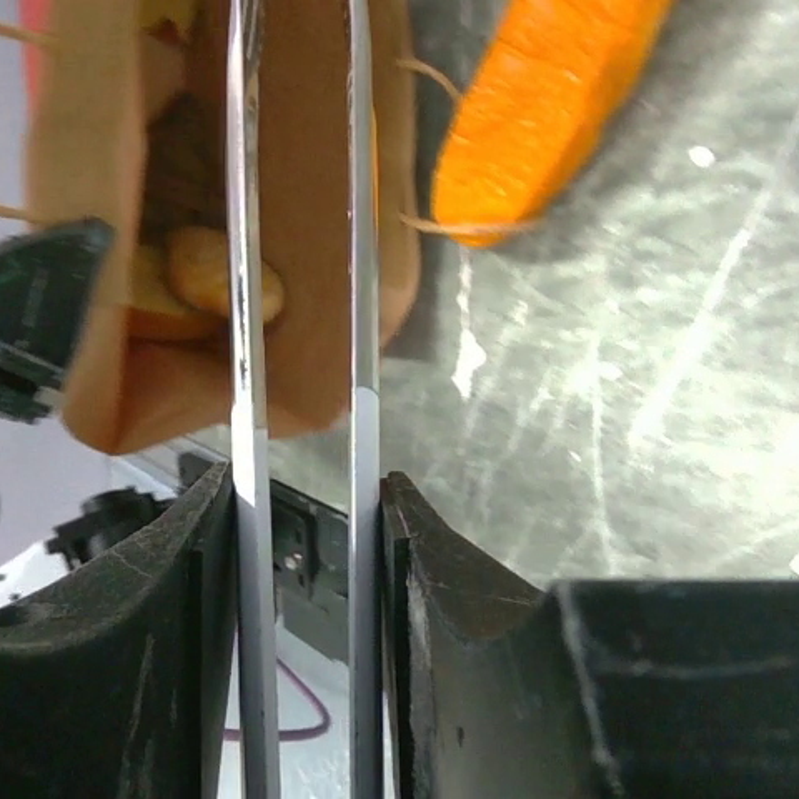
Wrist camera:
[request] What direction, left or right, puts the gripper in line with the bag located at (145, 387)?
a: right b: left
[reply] b
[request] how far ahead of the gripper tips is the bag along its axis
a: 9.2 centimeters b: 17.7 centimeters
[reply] b
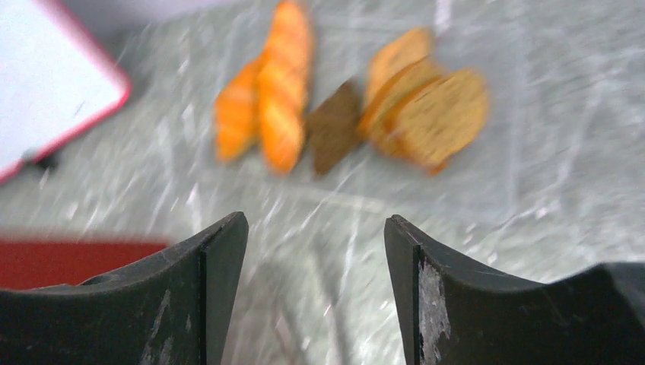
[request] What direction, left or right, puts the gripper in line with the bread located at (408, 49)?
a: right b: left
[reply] a
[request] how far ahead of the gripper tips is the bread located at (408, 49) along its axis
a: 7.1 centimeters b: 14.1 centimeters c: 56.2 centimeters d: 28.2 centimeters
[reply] d
